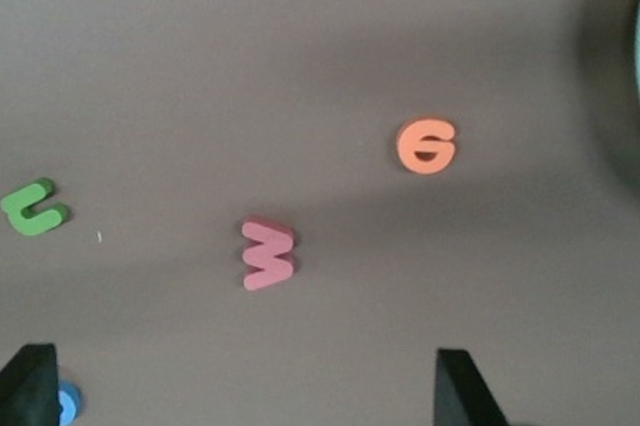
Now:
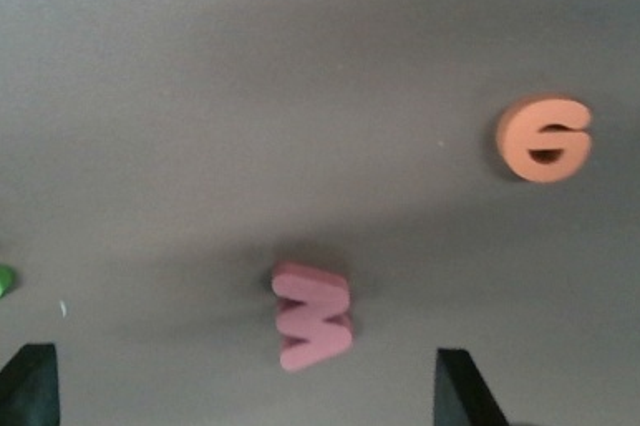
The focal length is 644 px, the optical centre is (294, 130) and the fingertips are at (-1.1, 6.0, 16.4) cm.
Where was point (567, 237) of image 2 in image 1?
[440, 213]
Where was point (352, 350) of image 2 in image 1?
[292, 278]
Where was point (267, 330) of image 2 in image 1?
[236, 261]
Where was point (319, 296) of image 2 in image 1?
[273, 239]
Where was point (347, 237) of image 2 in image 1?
[294, 202]
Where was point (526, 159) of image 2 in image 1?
[413, 158]
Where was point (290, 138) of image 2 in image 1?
[261, 133]
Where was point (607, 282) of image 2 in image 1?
[467, 246]
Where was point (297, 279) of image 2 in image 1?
[259, 226]
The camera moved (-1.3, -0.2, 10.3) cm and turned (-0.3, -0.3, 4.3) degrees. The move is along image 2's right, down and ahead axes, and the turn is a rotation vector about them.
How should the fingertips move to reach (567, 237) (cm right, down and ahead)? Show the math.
Same point in image 1: (440, 213)
Lens distortion: small
Without the rotation = (440, 213) rotated by (0.3, 0.3, -4.3) degrees = (449, 198)
Parallax in x = 449 − 567 = -118 px
Pixels from centre = 449 − 294 = 155 px
Depth = (focal length × move right − pixels from centre × move ahead) ÷ parallax = (644 × (-1.3) − 155 × 10.3) ÷ (-118) = (-837.2 − 1596.5) ÷ (-118) = -2433.7 ÷ (-118) = 20.6 cm
Right of the camera = (x − centre x) × depth ÷ focal length = (567 − 294) × 20.6 ÷ 644 = 8.7 cm
Down from the camera = (y − centre y) × depth ÷ focal length = (237 − 130) × 20.6 ÷ 644 = 3.4 cm
From the fingertips = (right, down, depth) − fingertips = (8.7, 3.4, 20.6) − (-1.1, 6.0, 16.4) = (9.8, -2.6, 4.2) cm
Between the fingers? no
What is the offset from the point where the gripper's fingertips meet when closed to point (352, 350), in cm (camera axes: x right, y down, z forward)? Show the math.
Same point in image 1: (292, 278)
Lens distortion: small
Without the rotation = (292, 278) rotated by (0.3, 0.3, -4.3) degrees = (306, 274)
Parallax in y = 274 − 350 = -76 px
Pixels from centre = 274 − 130 = 144 px
Depth = (focal length × move down − pixels from centre × move ahead) ÷ parallax = (644 × (-0.2) − 144 × 10.3) ÷ (-76) = (-128.8 − 1483.2) ÷ (-76) = -1612 ÷ (-76) = 21.2 cm
Right of the camera = (x − centre x) × depth ÷ focal length = (352 − 294) × 21.2 ÷ 644 = 1.9 cm
Down from the camera = (y − centre y) × depth ÷ focal length = (350 − 130) × 21.2 ÷ 644 = 7.2 cm
From the fingertips = (right, down, depth) − fingertips = (1.9, 7.2, 21.2) − (-1.1, 6.0, 16.4) = (3.0, 1.2, 4.8) cm
Between the fingers? no
